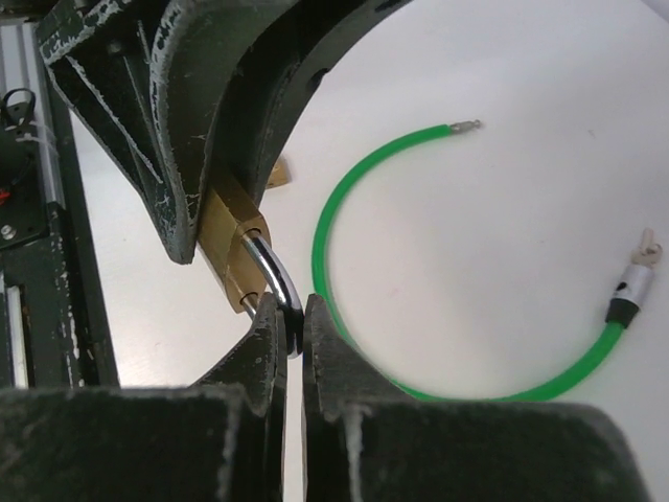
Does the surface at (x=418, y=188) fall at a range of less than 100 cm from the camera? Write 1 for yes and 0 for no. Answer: 1
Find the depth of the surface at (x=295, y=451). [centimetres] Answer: 8.9
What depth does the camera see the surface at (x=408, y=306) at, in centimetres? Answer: 40.9
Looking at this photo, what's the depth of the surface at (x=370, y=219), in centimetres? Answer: 44.9
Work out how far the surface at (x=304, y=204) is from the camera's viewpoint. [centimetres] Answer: 45.8
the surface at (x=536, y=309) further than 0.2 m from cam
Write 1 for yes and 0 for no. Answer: 1
